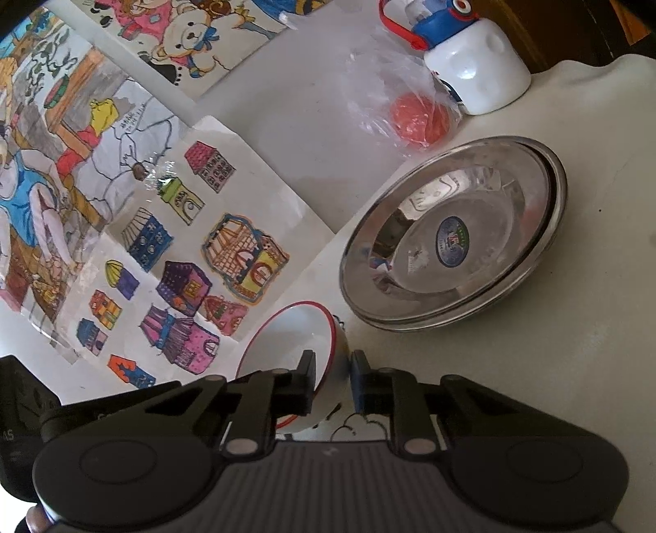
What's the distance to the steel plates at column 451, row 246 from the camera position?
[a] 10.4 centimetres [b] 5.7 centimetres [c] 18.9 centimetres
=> [c] 18.9 centimetres
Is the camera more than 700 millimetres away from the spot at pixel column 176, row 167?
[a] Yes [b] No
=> [b] No
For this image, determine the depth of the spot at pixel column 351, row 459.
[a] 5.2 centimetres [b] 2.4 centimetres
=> [a] 5.2 centimetres
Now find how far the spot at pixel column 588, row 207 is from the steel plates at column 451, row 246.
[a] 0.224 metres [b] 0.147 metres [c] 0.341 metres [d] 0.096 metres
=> [d] 0.096 metres
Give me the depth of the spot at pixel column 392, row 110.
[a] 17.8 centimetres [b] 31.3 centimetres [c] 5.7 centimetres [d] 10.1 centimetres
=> [b] 31.3 centimetres
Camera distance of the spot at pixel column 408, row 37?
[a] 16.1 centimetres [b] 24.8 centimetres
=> [b] 24.8 centimetres
